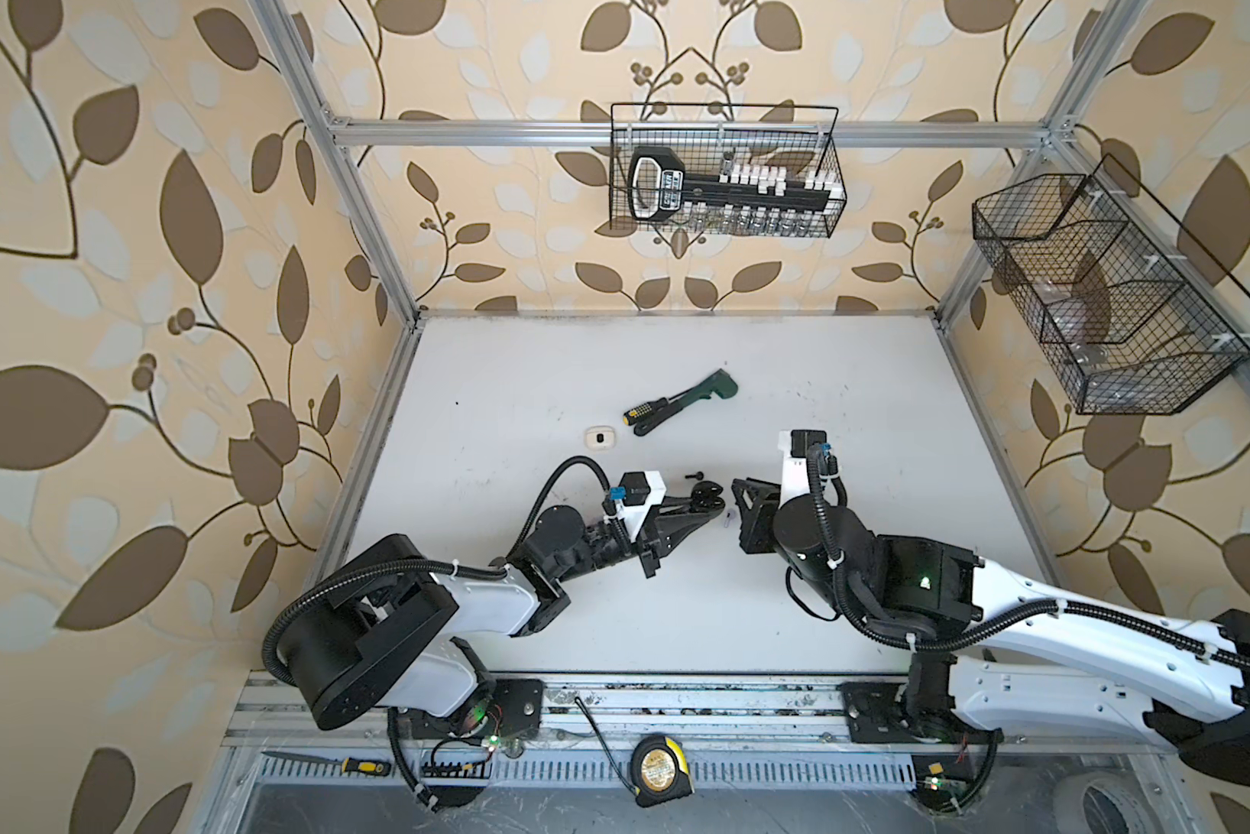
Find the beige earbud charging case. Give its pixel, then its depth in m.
(596, 438), 1.003 m
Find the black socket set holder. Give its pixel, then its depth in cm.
(660, 186), 84.8 cm
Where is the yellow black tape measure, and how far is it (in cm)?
(659, 773), 68.0 cm
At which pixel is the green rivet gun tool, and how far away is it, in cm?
(645, 417), 103.8 cm
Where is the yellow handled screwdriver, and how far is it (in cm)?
(349, 764), 70.2 cm
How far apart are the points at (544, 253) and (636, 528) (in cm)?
65.7
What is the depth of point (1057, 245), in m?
0.885
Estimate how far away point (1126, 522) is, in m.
0.804
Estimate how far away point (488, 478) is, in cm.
97.4
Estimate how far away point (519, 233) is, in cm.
109.8
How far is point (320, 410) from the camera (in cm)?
95.0
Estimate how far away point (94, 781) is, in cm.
56.1
